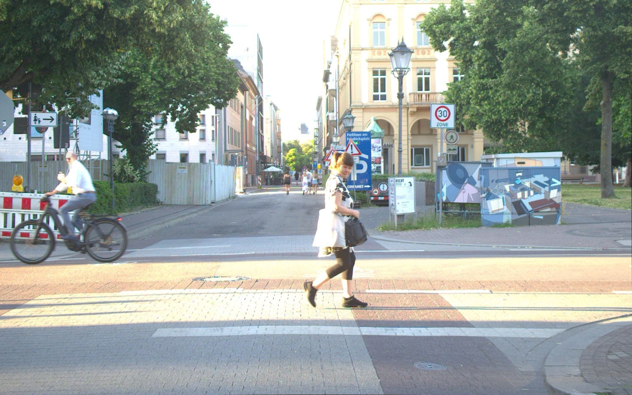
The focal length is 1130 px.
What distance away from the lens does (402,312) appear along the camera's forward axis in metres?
11.9

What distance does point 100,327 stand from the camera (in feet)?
36.3

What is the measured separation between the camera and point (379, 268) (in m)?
16.3

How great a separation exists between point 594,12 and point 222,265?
888 inches

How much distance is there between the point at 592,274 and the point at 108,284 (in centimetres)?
661

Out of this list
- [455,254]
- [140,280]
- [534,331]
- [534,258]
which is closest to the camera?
[534,331]

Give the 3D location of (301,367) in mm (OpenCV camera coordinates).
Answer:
(-97, 1331, 8693)

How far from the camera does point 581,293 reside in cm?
1361

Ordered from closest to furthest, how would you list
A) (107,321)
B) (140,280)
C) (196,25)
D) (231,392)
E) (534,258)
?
1. (231,392)
2. (107,321)
3. (140,280)
4. (534,258)
5. (196,25)

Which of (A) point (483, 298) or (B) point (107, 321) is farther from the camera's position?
(A) point (483, 298)

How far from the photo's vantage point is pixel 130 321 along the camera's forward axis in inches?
451

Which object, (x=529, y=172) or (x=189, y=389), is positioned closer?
(x=189, y=389)

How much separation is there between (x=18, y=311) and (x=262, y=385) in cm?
531

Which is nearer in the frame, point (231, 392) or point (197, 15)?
point (231, 392)

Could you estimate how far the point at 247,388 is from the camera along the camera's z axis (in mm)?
7981

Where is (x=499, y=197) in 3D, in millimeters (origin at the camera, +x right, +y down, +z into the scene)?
(4398, 105, 26736)

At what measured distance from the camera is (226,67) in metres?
50.2

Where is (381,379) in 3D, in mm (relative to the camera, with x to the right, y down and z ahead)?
(502, 1361, 8330)

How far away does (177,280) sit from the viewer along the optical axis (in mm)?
15082

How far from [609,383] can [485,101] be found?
52.6 meters

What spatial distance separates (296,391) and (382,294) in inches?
231

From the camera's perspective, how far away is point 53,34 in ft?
83.5

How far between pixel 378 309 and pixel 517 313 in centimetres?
148
